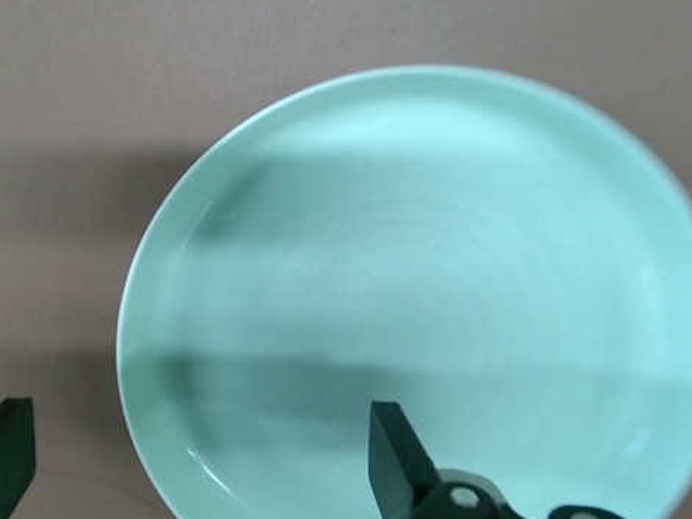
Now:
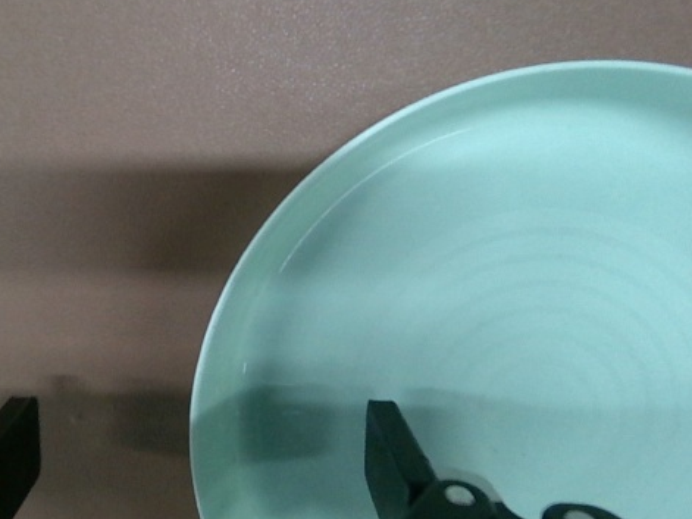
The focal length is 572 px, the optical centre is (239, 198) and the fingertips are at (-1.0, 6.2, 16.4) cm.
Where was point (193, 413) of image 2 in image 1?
[118, 357]
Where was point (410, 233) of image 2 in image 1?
[293, 203]
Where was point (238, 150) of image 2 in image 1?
[162, 132]
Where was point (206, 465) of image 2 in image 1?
[134, 400]
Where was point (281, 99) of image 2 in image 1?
[197, 89]
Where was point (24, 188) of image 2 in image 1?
out of view
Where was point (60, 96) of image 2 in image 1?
[21, 83]
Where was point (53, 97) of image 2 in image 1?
[15, 84]
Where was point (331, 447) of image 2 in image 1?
[238, 389]
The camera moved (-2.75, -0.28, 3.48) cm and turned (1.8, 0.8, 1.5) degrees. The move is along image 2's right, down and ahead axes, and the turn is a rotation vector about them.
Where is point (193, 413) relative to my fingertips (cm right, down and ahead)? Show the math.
Same point in image 1: (118, 357)
Lens distortion: small
Corrected for the turn = (118, 357) rotated by (-1.8, -0.8, -1.5) degrees = (113, 380)
Parallax in x = 113 - 193 = -80 px
Pixels from centre = 113 - 239 = -126 px
Depth = (focal length × move right - pixels from centre × move ahead) / parallax = (572 × (-2.75) - (-126) × 3.48) / (-80) = (-1573 - (-438.48)) / (-80) = -1134.52 / (-80) = 14.2 cm
Right of the camera = (x - centre x) × depth / focal length = (193 - 239) × 14.2 / 572 = -1.1 cm
Down from the camera = (y - centre y) × depth / focal length = (413 - 198) × 14.2 / 572 = 5.3 cm
Offset = (right, down, depth) - fingertips = (-1.1, 5.3, 14.2) - (-1.0, 6.2, 16.4) = (-0.1, -0.9, -2.2) cm
Between the fingers? maybe
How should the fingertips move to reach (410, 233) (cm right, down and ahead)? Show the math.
Same point in image 1: (293, 203)
Lens distortion: small
Corrected for the turn = (293, 203) rotated by (-1.8, -0.8, -1.5) degrees = (285, 220)
Parallax in x = 285 - 410 = -125 px
Pixels from centre = 285 - 239 = 46 px
Depth = (focal length × move right - pixels from centre × move ahead) / parallax = (572 × (-2.75) - 46 × 3.48) / (-125) = (-1573 - 160.08) / (-125) = -1733.08 / (-125) = 13.9 cm
Right of the camera = (x - centre x) × depth / focal length = (410 - 239) × 13.9 / 572 = 4.2 cm
Down from the camera = (y - centre y) × depth / focal length = (233 - 198) × 13.9 / 572 = 0.9 cm
Offset = (right, down, depth) - fingertips = (4.2, 0.9, 13.9) - (-1.0, 6.2, 16.4) = (5.2, -5.3, -2.5) cm
Between the fingers? no
